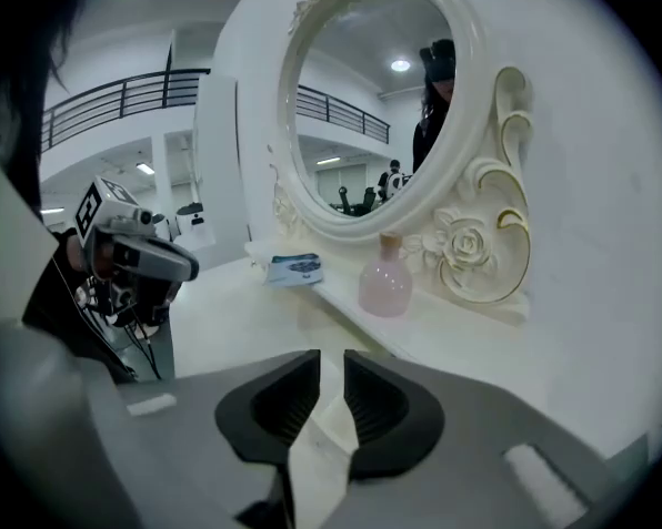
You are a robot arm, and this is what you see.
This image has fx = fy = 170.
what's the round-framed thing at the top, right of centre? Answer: a mirror with a white frame
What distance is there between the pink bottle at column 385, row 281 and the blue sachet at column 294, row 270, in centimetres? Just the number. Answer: 20.2
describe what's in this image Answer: A gripper's black jaws point at a white vanity with an ornate mirror, a pink bottle and a small blue packet, with another gripper device on the left and a railed balcony behind.
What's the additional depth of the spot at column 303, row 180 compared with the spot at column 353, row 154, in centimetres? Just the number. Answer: 13.3
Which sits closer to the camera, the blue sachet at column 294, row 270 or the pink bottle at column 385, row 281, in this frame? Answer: pink bottle
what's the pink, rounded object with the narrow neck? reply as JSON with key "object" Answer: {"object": "bottle"}
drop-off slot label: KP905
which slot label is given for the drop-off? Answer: The drop-off slot label is KP905.
